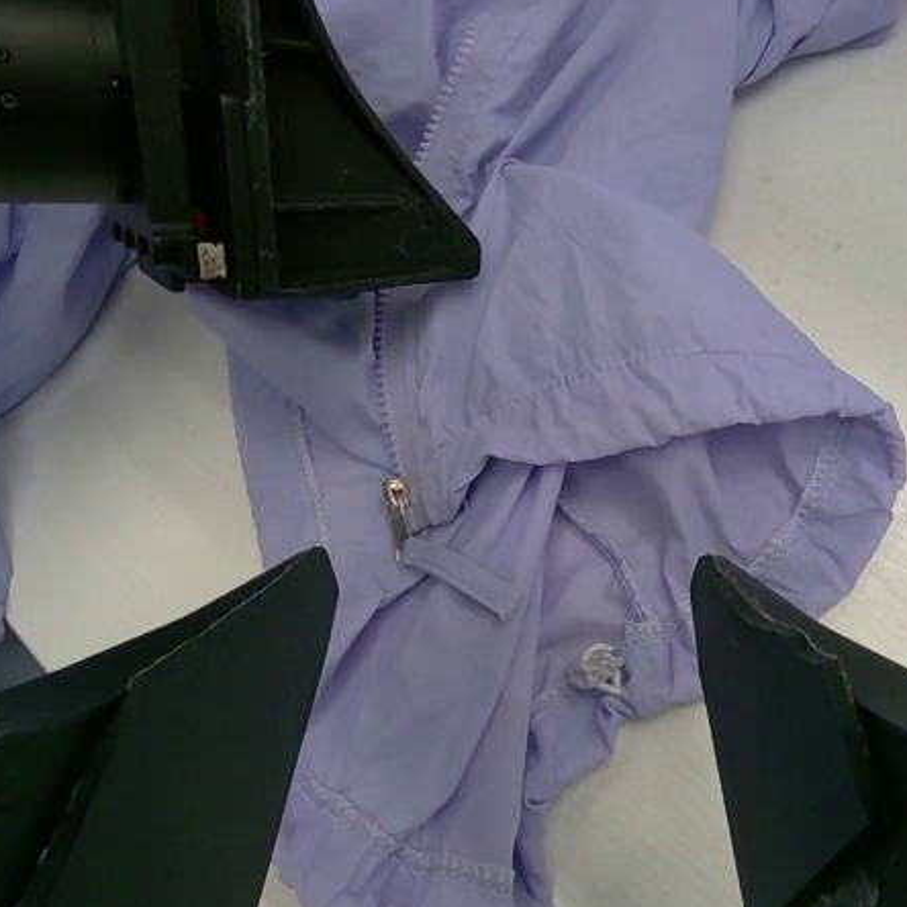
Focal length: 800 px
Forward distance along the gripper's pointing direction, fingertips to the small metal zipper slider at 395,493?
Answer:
8.2 centimeters
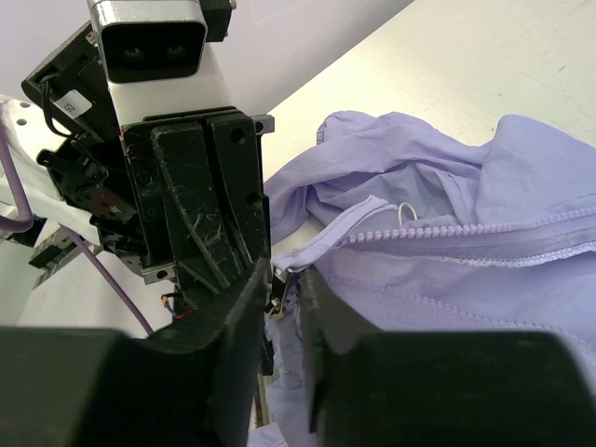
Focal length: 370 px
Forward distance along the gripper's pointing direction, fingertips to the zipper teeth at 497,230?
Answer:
4.3 centimeters
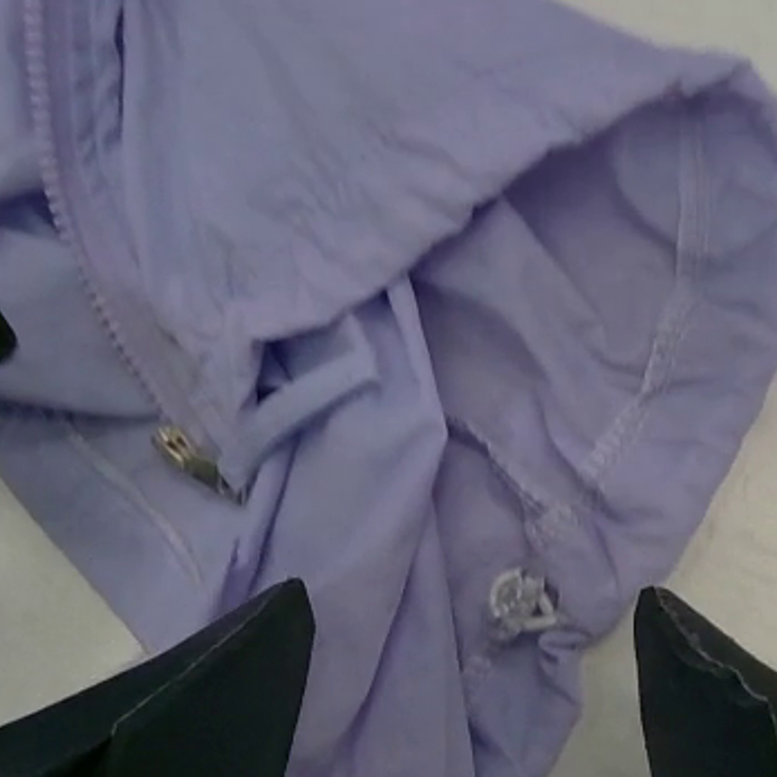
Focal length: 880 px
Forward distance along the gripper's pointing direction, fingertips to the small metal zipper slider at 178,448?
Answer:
6.6 centimeters
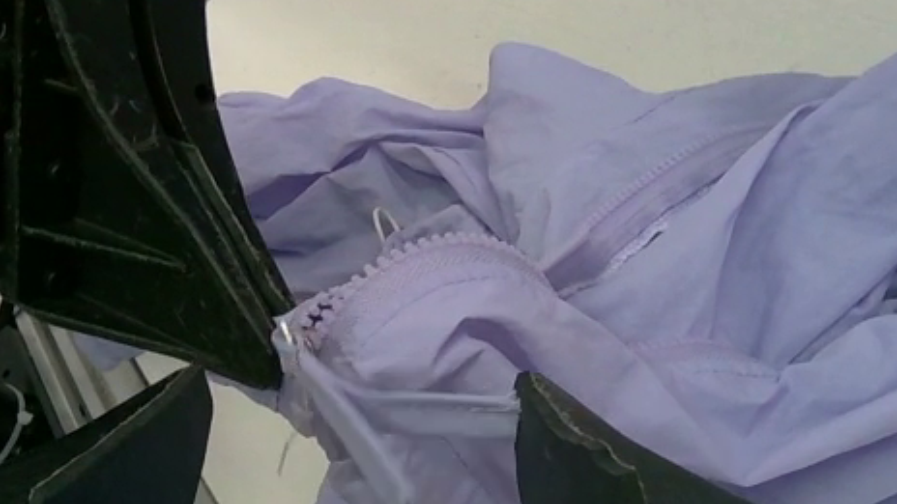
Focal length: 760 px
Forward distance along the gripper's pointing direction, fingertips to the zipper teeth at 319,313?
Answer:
2.4 centimeters
